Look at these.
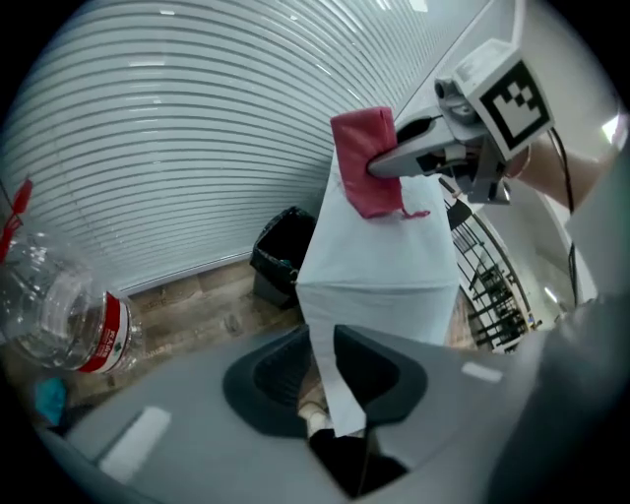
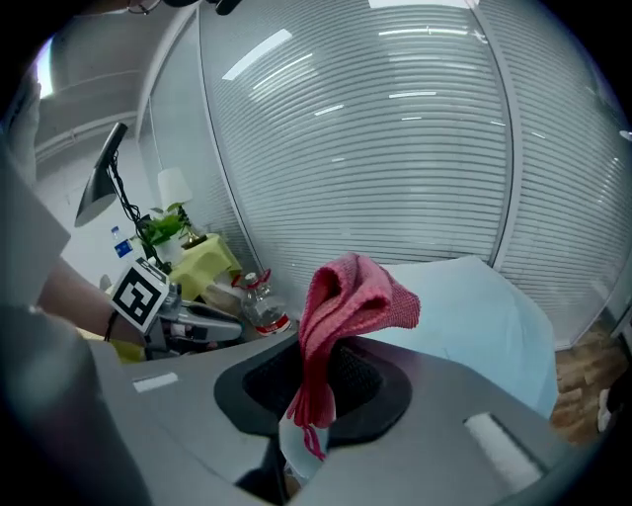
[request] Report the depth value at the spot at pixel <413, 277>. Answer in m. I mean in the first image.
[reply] 0.135 m
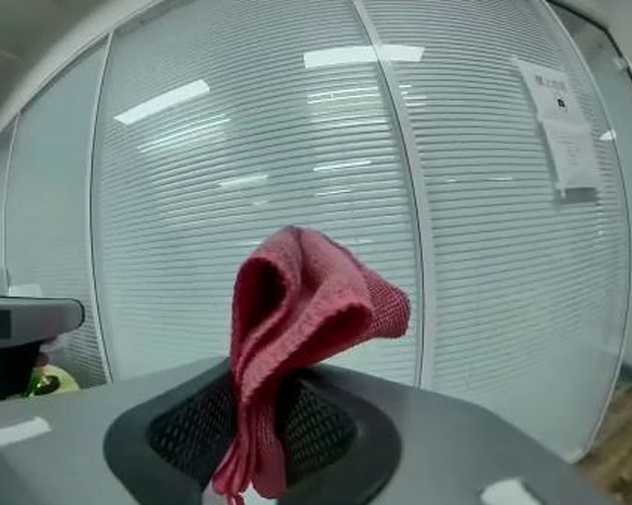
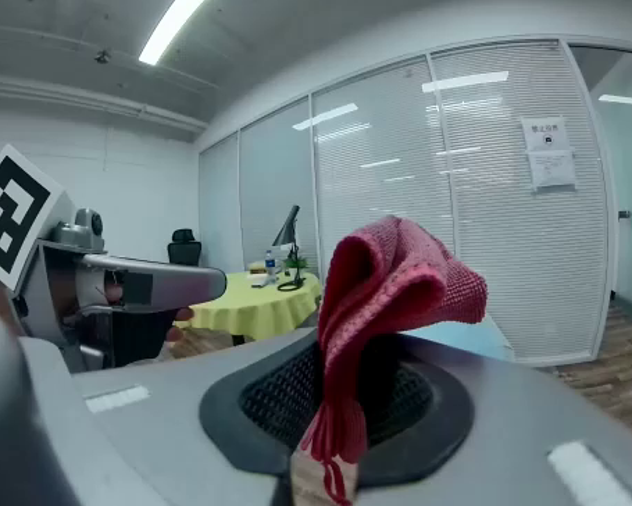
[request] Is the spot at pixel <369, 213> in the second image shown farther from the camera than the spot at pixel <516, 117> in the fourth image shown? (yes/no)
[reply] No
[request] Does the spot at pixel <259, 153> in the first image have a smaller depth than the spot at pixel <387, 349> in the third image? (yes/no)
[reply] Yes
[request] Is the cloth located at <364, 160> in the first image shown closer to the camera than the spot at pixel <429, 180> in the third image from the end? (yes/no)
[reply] Yes
